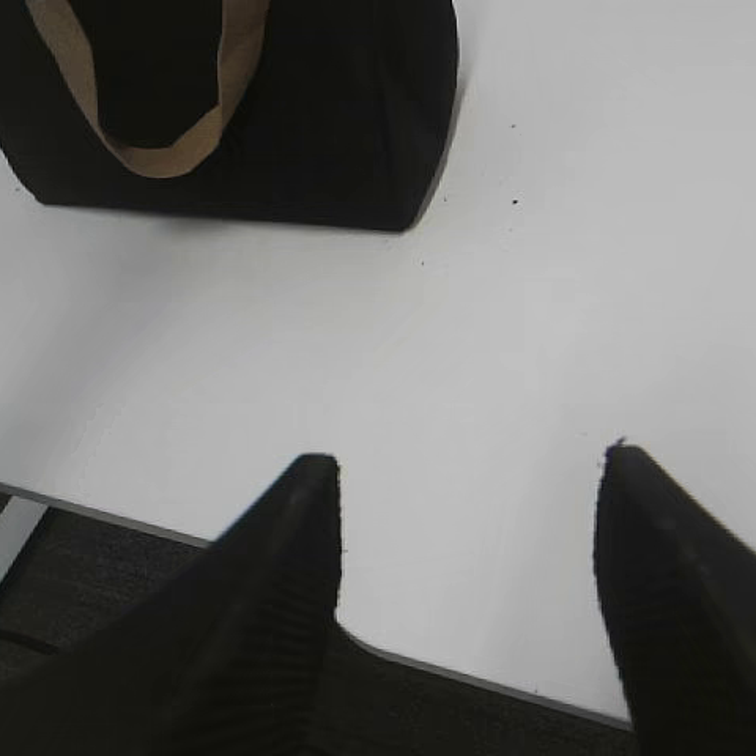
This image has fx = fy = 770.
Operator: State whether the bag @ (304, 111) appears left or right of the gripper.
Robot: left
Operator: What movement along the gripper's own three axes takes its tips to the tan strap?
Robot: 103 mm to the left; 60 mm up; 319 mm forward
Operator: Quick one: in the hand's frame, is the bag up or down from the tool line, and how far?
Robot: 17 mm up
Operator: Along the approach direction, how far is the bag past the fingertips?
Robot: 337 mm
